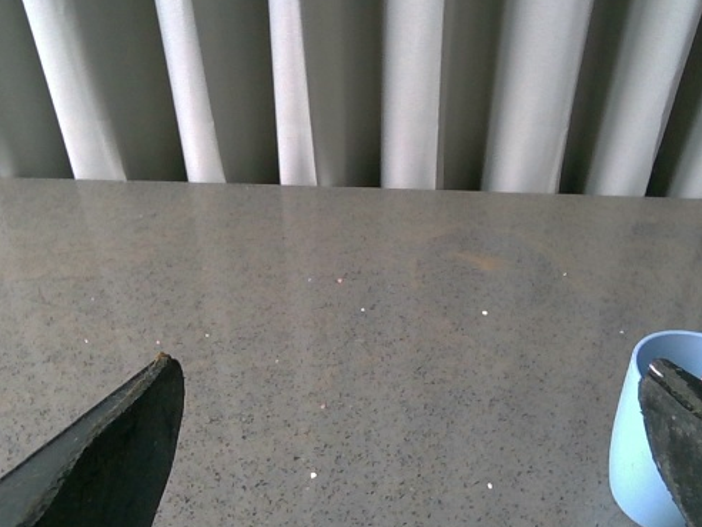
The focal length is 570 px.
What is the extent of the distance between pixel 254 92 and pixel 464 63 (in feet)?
0.819

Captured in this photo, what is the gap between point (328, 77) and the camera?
0.639 m

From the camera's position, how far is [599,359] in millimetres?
459

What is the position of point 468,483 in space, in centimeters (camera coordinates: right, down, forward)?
(7.5, 14.0, 36.3)

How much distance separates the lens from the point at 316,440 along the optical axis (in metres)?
0.392

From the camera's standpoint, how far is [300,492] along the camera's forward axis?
0.358 m

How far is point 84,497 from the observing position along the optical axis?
0.233ft

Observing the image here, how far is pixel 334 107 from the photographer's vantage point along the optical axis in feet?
2.176

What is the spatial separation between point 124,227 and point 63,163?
199 millimetres

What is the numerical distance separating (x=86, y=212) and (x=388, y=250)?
362 mm

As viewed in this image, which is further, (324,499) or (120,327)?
(120,327)

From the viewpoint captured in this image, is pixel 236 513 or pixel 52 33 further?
pixel 52 33

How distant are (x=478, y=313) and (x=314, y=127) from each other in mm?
298

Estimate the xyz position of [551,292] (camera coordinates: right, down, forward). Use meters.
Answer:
(0.189, 0.027, 0.536)

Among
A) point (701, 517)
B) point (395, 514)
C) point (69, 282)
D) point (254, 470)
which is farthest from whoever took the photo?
point (69, 282)

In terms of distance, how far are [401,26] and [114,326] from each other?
420mm

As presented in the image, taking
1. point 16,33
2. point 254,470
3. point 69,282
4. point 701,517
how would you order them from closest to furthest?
point 701,517 < point 254,470 < point 69,282 < point 16,33

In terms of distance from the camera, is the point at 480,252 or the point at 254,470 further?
the point at 480,252

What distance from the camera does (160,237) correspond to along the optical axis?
0.619 metres

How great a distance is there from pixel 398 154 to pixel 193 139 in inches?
9.92

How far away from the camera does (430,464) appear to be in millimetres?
376

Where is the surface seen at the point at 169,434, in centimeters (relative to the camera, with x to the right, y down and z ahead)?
(-3.0, 2.8, 9.4)

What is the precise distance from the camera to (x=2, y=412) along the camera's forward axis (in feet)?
1.349
